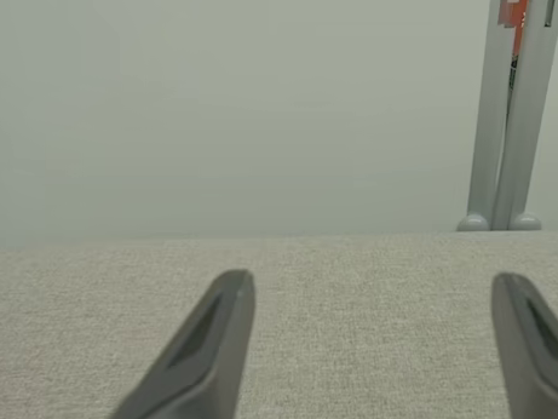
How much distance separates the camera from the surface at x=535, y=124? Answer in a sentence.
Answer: The surface at x=535, y=124 is at a depth of 66.2cm.
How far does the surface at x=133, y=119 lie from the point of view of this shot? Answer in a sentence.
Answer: As far as I can tell, the surface at x=133, y=119 is 69.0cm from the camera.
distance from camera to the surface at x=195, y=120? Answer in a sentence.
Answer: The distance from the camera to the surface at x=195, y=120 is 68.6cm.
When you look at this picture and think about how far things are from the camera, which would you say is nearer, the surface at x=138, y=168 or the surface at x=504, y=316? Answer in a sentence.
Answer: In the depth comparison of the surface at x=138, y=168 and the surface at x=504, y=316, the closer one is the surface at x=504, y=316.
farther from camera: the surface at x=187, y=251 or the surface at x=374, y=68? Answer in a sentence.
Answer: Of the pair the surface at x=187, y=251 and the surface at x=374, y=68, the one farther out is the surface at x=374, y=68.
